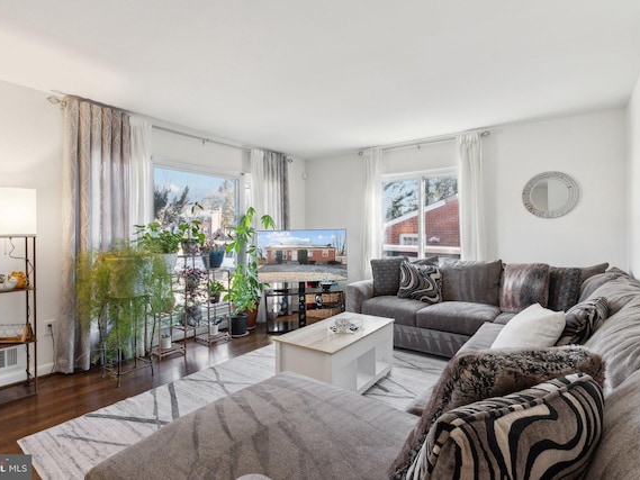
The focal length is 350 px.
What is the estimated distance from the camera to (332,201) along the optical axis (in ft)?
18.9

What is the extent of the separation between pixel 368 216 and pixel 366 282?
1.30 metres

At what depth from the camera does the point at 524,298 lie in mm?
3425

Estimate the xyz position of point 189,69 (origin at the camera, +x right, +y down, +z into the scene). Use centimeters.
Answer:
(-98, -129, 264)

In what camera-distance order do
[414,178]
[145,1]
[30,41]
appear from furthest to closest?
[414,178], [30,41], [145,1]

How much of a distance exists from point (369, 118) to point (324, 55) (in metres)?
1.48

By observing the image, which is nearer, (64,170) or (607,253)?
(64,170)

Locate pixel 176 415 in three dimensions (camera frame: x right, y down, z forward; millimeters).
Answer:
(-1000, 1220, 2434)

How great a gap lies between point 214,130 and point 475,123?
308cm

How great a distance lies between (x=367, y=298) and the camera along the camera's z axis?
4096 millimetres

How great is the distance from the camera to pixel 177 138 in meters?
4.18

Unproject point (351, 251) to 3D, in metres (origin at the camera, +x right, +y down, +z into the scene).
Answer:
(0.49, 0.18, 5.52)

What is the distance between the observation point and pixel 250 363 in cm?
343

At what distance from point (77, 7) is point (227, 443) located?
2328mm

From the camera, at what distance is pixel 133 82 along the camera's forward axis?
9.41 feet

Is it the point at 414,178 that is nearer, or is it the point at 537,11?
the point at 537,11

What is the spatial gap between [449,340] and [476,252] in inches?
55.4

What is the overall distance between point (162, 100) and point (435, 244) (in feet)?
12.1

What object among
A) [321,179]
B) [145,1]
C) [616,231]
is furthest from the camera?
[321,179]

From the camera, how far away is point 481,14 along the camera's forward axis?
80.3 inches

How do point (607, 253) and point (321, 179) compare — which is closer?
point (607, 253)

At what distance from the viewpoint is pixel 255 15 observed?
200 centimetres

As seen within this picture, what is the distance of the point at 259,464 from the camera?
1146 millimetres
